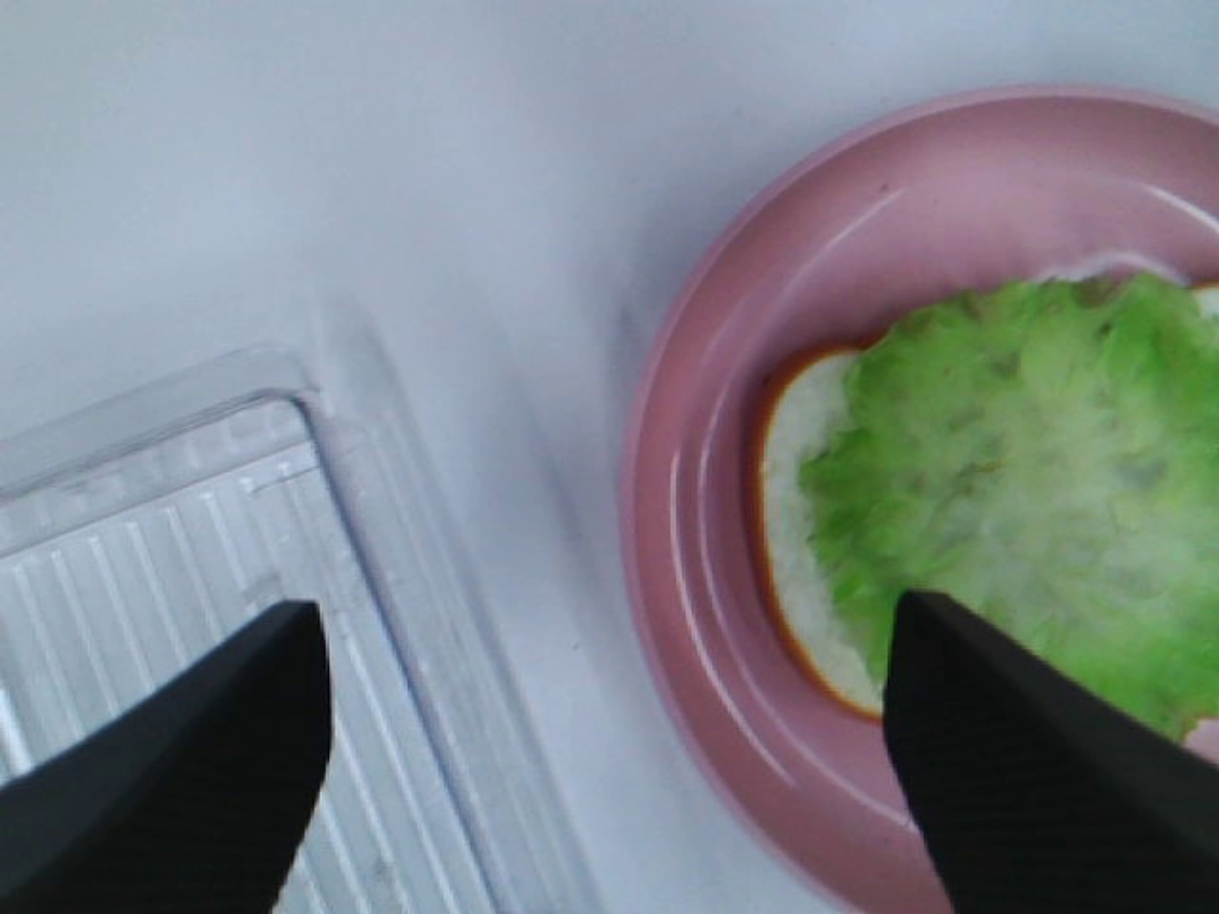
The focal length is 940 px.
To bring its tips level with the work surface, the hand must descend 129 millimeters.
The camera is 251 millimeters above the work surface.
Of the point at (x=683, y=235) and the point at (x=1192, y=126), the point at (x=683, y=235) is lower.
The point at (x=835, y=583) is 26 millimeters above the work surface.
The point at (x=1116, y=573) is 27 millimeters above the work surface.
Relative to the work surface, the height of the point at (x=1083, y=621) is 28 millimeters.
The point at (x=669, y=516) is 16 millimeters above the work surface.
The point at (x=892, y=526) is 28 millimeters above the work surface.
